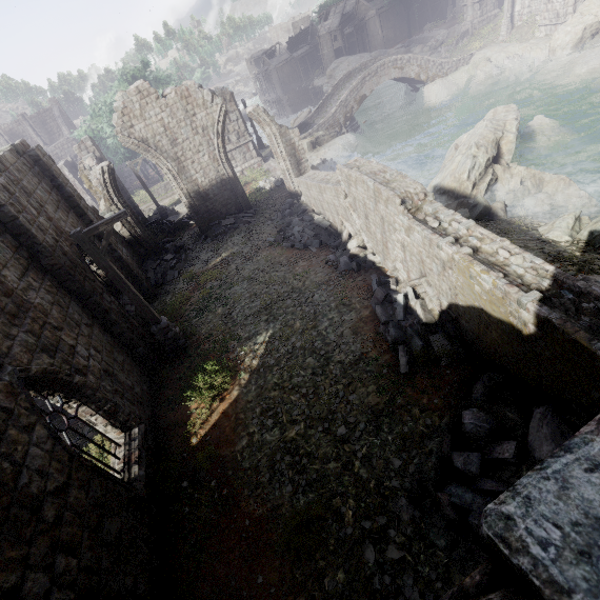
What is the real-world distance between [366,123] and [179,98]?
25300 mm

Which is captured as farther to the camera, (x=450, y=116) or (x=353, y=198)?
(x=450, y=116)

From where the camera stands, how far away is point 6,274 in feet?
23.7

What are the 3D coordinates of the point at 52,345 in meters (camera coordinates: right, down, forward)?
(-5.22, 0.98, 7.12)

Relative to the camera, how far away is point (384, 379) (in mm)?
7460

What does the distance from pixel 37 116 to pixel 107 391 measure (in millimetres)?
65539

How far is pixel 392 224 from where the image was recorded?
901 cm

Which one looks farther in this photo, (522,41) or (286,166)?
(522,41)

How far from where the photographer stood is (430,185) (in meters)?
17.5

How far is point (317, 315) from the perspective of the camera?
33.6ft

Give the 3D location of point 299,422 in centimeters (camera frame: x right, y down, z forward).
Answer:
(0, 278, 748)

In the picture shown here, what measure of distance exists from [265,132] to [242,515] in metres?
18.6

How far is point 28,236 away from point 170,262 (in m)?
9.83

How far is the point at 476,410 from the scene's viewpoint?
18.2ft

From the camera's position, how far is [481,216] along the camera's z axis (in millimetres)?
13432

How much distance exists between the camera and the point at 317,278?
11.9 meters

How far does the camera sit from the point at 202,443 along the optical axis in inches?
320

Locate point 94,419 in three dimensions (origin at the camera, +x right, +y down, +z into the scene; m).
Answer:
(-4.66, 2.73, 7.58)

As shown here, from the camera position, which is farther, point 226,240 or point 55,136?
point 55,136

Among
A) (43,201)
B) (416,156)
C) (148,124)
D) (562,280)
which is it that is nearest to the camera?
(562,280)

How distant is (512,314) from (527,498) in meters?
5.06

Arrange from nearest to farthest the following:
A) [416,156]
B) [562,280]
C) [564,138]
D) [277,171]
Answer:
[562,280], [564,138], [416,156], [277,171]

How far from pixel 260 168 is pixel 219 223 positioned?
1036cm
